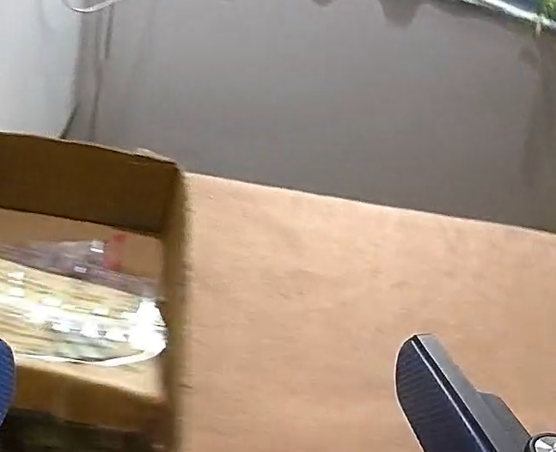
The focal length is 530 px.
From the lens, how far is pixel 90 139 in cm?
87.5

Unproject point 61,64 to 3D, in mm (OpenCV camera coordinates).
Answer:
(-288, -218, 645)

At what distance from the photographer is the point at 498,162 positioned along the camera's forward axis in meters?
0.997

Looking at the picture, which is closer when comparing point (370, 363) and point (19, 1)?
point (370, 363)

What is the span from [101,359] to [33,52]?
1.375 ft

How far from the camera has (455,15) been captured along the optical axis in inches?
32.36

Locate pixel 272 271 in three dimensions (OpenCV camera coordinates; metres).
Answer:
(-0.004, 0.034, 0.393)

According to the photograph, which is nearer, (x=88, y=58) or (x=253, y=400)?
(x=253, y=400)

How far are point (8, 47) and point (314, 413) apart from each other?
15.92 inches

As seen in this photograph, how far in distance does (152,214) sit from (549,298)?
0.369 meters

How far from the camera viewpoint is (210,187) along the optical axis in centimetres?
46.3

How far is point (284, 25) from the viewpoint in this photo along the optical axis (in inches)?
31.54

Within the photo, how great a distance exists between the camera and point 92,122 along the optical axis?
0.856 meters

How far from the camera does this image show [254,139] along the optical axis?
90.4 centimetres

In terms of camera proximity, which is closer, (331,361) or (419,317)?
(331,361)

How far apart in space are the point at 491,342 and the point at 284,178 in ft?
2.013

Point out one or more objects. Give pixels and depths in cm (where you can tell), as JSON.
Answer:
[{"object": "big clear-wrapped snack pack", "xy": [53, 312]}, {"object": "tan table", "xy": [388, 398]}, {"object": "cardboard box", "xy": [10, 174], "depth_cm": 34.6}]

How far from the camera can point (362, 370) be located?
0.333 m
